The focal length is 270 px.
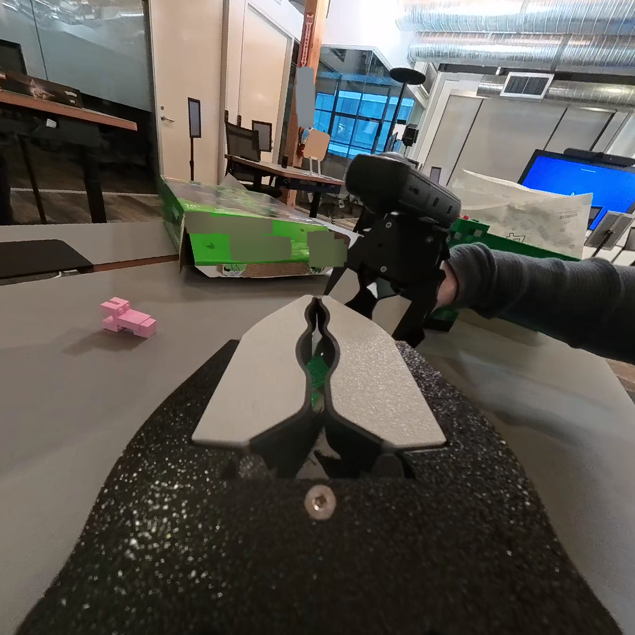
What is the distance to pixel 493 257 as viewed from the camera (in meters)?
0.248

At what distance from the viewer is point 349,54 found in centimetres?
438.7

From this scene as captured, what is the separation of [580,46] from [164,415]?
227.59 inches

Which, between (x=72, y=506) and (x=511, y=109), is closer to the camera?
(x=72, y=506)

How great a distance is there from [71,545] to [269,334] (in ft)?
0.427

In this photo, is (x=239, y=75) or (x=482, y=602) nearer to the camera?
(x=482, y=602)

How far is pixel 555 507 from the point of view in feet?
0.604

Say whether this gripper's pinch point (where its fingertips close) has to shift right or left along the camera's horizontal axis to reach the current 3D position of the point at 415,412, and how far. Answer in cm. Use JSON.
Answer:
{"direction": "right", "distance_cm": 2.6}

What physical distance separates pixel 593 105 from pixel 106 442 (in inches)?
277.26

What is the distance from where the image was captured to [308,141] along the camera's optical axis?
2.423m

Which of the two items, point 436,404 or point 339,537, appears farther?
point 436,404

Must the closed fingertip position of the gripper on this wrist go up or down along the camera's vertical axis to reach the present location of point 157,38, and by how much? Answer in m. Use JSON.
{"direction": "up", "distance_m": 2.991}

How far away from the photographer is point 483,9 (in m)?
3.310

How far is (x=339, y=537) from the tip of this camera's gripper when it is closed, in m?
0.109

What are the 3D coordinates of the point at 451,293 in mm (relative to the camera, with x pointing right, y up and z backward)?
(126, 23, -250)

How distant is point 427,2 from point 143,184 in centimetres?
445.3

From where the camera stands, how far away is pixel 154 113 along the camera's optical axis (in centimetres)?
310.2

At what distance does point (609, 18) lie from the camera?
2870 millimetres

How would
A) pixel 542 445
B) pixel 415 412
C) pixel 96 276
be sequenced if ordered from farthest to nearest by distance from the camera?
pixel 96 276 → pixel 542 445 → pixel 415 412

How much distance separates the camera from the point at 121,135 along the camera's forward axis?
3.067 metres

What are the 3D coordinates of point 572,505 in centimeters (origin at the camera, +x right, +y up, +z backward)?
(18.0, -13.3, -18.9)

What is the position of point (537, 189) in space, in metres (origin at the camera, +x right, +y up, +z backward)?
(3.772, 2.193, -4.559)

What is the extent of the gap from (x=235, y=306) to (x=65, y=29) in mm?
3925

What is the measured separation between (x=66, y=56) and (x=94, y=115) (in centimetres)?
242.8

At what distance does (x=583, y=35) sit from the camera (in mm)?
3267

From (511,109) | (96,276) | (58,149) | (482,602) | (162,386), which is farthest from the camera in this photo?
(511,109)

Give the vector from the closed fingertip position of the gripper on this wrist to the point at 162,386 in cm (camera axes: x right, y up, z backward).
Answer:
(-11.5, -6.0, -5.3)
